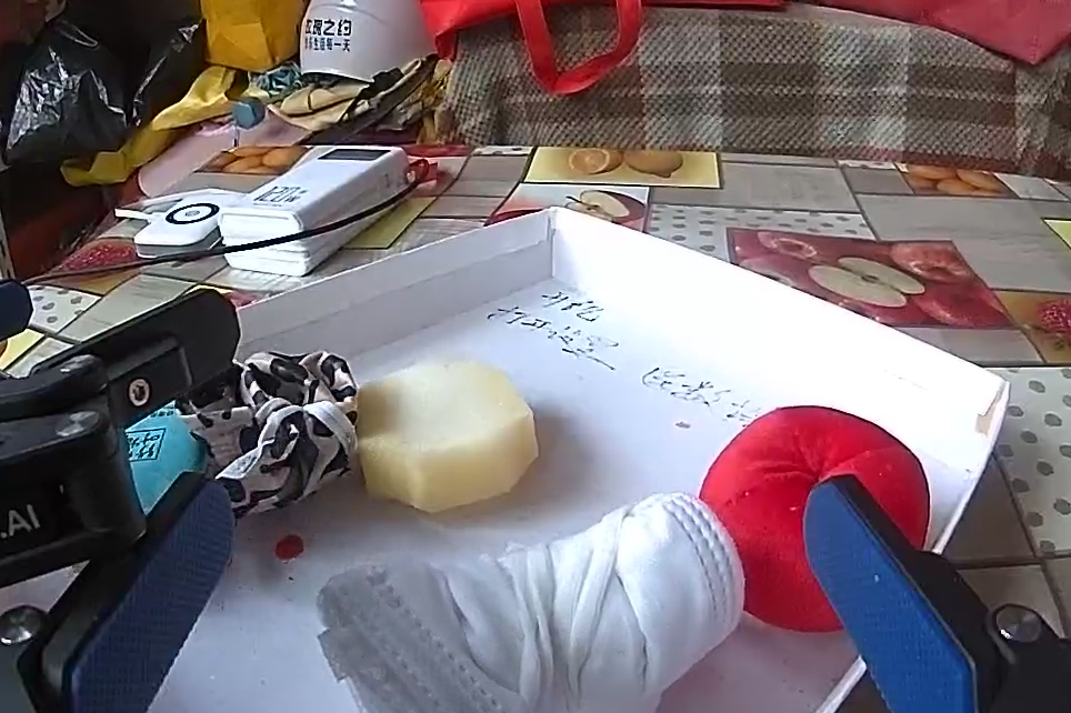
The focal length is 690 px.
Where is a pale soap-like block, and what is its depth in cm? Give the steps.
Position in the image: (448, 437)
Edge pixels: (359, 453), (532, 415)
Apparent span = sqrt((532 - 359)^2 + (453 - 415)^2) = 177 px
Real span: about 5.9 cm
Distance from the camera = focal length * real span / apparent span = 690 * 5.9 / 177 = 23.0 cm
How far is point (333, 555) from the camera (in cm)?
20.1
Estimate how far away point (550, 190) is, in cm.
52.2
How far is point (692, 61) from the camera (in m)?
0.655
